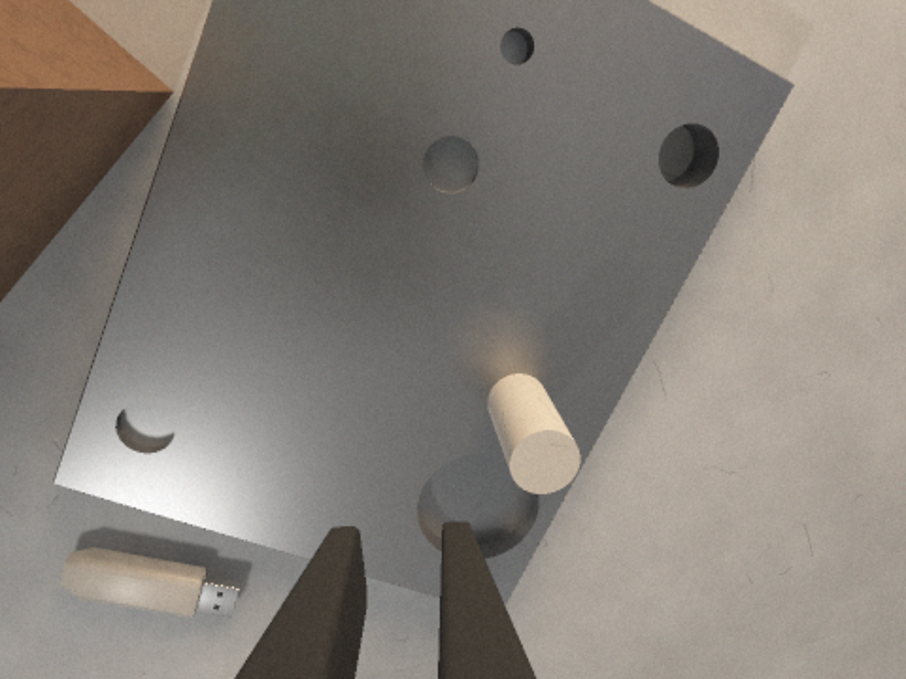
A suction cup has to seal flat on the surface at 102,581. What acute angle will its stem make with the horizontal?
89 degrees.
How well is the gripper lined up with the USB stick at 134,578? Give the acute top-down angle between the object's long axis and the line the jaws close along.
21 degrees.
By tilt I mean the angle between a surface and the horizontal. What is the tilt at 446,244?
0 degrees.
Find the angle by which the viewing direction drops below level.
70 degrees.
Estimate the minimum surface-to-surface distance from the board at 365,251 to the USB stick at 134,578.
1 inch.
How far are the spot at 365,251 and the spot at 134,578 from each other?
5 inches.
